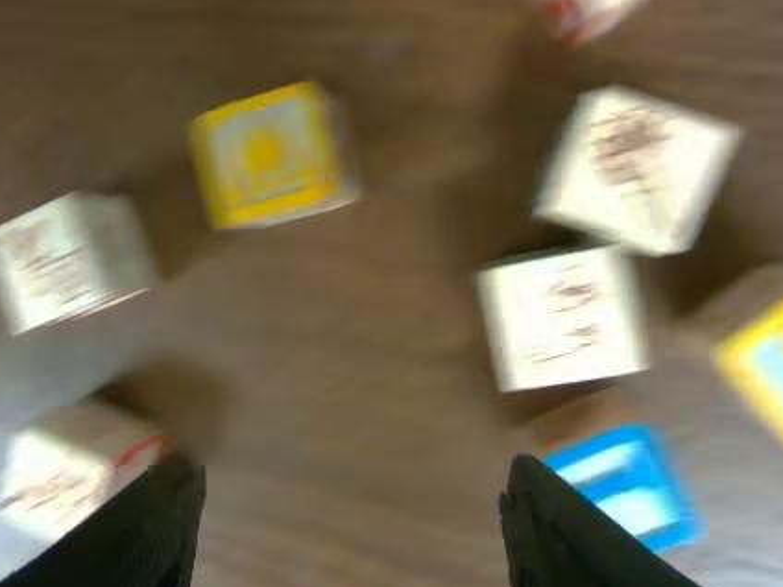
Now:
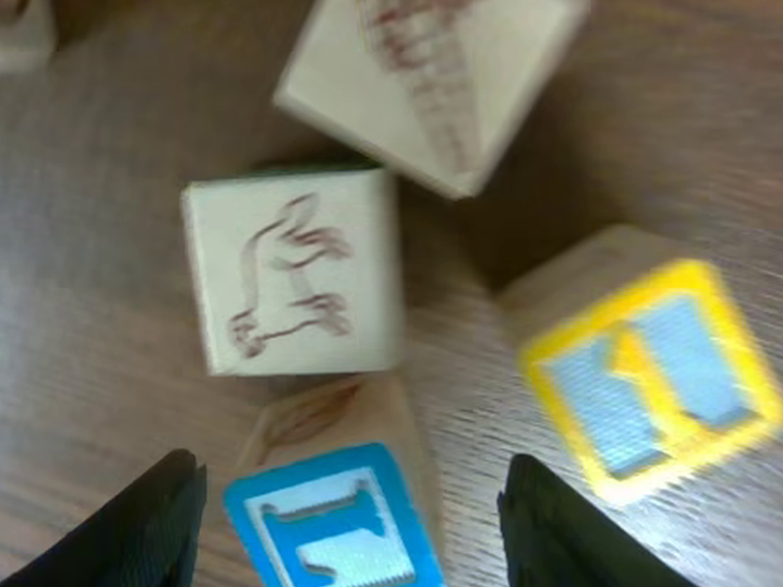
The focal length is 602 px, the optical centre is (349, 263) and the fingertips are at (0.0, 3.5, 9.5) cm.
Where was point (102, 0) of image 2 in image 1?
[389, 165]
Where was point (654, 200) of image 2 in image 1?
out of view
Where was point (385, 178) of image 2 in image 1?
[623, 248]
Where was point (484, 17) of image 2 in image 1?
[676, 148]
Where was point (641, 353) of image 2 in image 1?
out of view
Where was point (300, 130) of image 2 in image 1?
[536, 226]
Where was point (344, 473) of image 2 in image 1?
[617, 447]
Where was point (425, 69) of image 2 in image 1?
[635, 182]
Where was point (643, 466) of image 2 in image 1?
out of view
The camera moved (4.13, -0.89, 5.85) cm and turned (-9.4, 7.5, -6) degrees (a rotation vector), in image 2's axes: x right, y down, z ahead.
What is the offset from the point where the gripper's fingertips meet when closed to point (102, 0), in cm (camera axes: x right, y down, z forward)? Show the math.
Same point in image 1: (389, 165)
Lens distortion: small
Corrected for the turn = (389, 165) rotated by (9.4, -7.5, 6) degrees = (326, 61)
Disparity in x = 326 − 102 = 224 px
Pixels from centre = 326 − 349 = -23 px
Depth = (focal length × move right − pixels from centre × move ahead) / disparity = (602 × 4.13 − (-23) × 5.85) / 224 = (2486.26 − (-134.55)) / 224 = 2620.81 / 224 = 11.7 cm
Right of the camera = (x − centre x) × depth / focal length = (102 − 349) × 11.7 / 602 = -4.8 cm
Down from the camera = (y − centre y) × depth / focal length = (0 − 263) × 11.7 / 602 = -5.1 cm
Offset = (right, down, depth) − fingertips = (-4.8, -5.1, 11.7) − (0.0, 3.5, 9.5) = (-4.8, -8.6, 2.2) cm
Between the fingers? no
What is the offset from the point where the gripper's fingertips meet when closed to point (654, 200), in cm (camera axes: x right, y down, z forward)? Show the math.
Same point in image 1: out of view, so can't triangulate
Depth by eye ≈ 11.5 cm
Right of the camera = (x − centre x) × depth / focal length = (654 − 349) × 11.5 / 602 = 5.8 cm
Down from the camera = (y − centre y) × depth / focal length = (200 − 263) × 11.5 / 602 = -1.2 cm
Offset = (right, down, depth) − fingertips = (5.8, -1.2, 11.5) − (0.0, 3.5, 9.5) = (5.8, -4.7, 2.0) cm
Between the fingers? no
